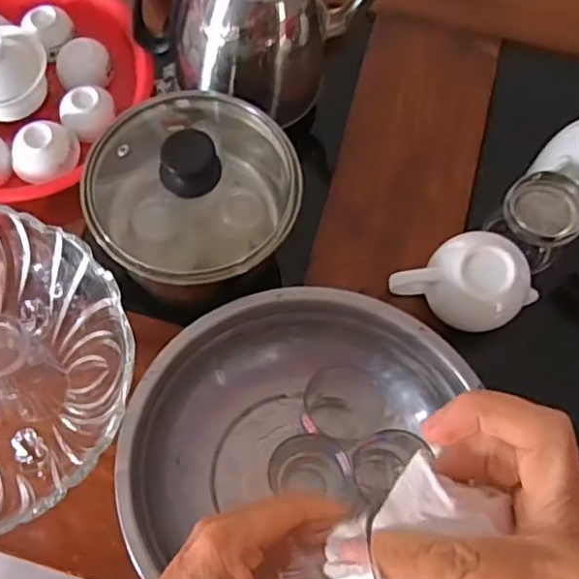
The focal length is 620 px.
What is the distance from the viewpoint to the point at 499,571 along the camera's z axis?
222 millimetres

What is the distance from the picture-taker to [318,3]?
534mm

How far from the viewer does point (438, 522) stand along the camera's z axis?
240 millimetres

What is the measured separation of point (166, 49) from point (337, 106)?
198 mm

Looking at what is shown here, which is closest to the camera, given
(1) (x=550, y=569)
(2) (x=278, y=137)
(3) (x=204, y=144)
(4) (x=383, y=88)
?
(1) (x=550, y=569)

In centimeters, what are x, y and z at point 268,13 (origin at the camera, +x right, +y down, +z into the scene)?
(-2.0, -21.0, 52.3)

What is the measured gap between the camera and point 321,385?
0.493 m

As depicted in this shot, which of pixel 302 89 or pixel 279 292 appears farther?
pixel 302 89

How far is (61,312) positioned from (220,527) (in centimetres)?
26.9

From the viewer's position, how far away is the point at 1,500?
0.397 metres

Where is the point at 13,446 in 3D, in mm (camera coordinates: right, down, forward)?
(-209, 118, 436)

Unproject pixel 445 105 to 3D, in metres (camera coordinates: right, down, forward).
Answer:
(0.142, -0.167, 0.640)

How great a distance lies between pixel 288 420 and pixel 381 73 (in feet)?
1.155

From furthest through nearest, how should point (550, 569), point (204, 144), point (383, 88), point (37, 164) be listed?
point (383, 88) > point (37, 164) > point (204, 144) > point (550, 569)

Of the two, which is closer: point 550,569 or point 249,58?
point 550,569

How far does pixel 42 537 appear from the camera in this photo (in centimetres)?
45.0

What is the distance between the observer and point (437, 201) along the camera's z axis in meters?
0.588

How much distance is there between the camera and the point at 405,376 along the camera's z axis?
487 mm

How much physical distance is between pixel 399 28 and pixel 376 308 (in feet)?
1.129

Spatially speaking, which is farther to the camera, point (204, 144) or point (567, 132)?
point (567, 132)

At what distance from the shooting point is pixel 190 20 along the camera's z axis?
21.28 inches

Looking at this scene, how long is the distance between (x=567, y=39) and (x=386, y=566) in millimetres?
627

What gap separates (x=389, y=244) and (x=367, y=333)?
115 mm
